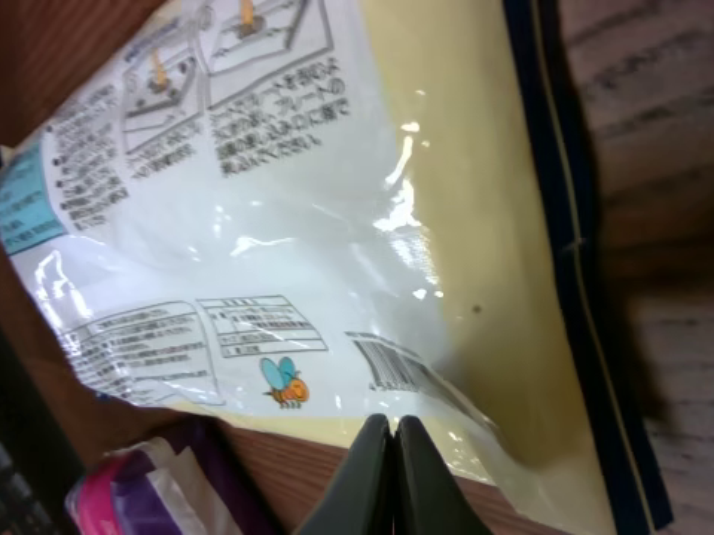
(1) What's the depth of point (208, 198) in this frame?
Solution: ~10.9 centimetres
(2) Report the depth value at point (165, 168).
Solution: ~11.4 centimetres
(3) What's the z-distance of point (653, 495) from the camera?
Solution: ~9.5 centimetres
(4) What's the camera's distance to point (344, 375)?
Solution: ~11.6 centimetres
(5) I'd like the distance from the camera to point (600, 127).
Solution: ~7.9 centimetres
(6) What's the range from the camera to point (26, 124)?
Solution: ~23.8 centimetres
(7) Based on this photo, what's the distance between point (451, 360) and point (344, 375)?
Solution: ~3.3 centimetres
